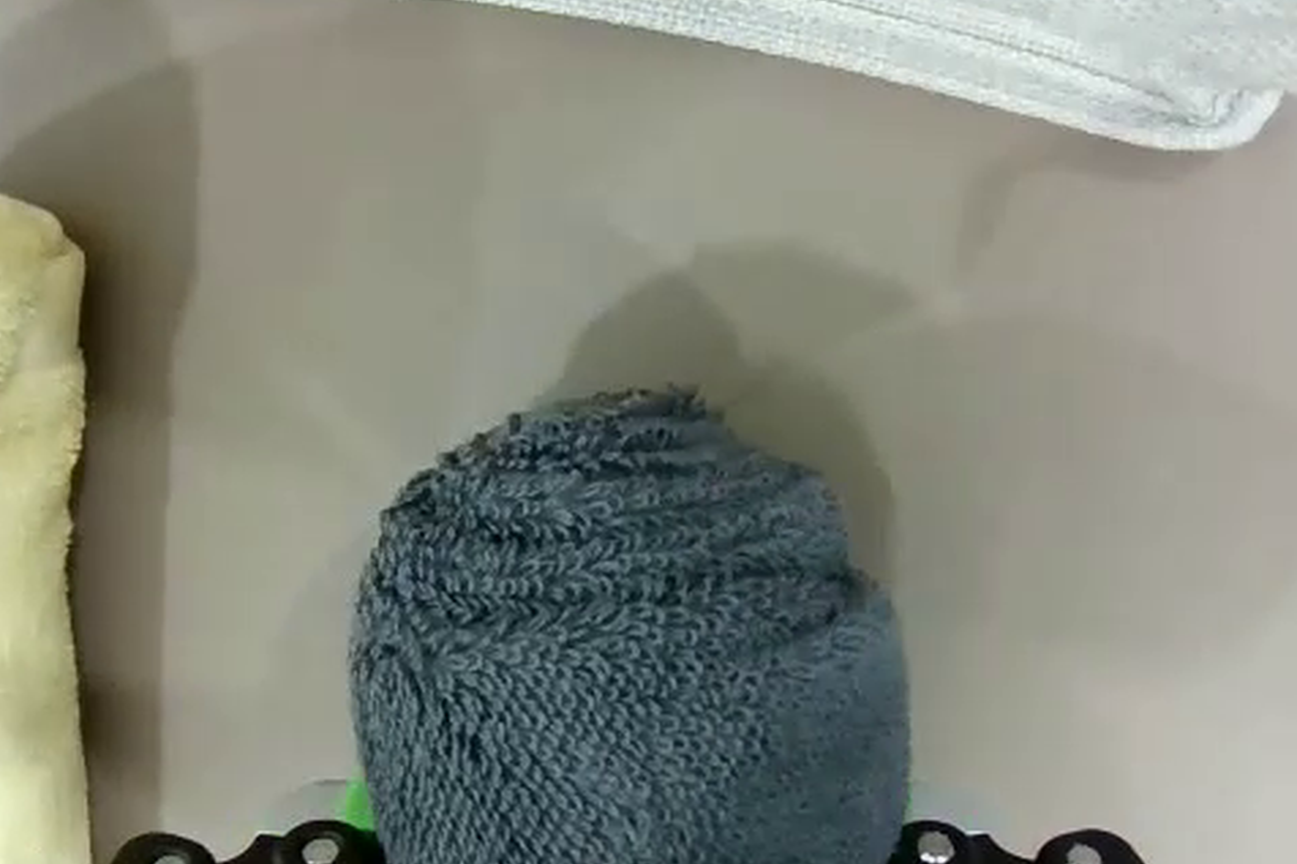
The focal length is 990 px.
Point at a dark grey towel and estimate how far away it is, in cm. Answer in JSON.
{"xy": [630, 674], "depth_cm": 9.0}
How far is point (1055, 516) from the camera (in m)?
0.15
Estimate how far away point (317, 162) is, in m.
0.16
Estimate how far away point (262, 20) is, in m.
0.16
